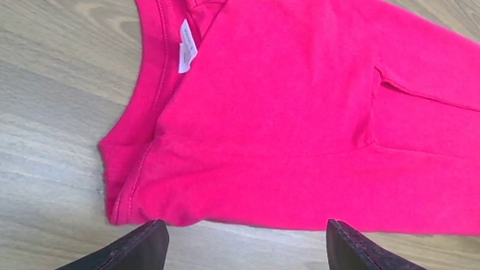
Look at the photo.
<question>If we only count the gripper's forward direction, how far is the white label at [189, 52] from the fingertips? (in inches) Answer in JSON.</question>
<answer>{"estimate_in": 6.7}</answer>
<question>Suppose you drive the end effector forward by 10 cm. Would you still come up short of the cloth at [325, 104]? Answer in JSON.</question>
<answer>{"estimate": true}</answer>
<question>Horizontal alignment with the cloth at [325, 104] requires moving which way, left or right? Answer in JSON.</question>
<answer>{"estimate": "right"}</answer>
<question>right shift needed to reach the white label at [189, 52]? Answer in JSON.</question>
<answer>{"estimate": false}</answer>
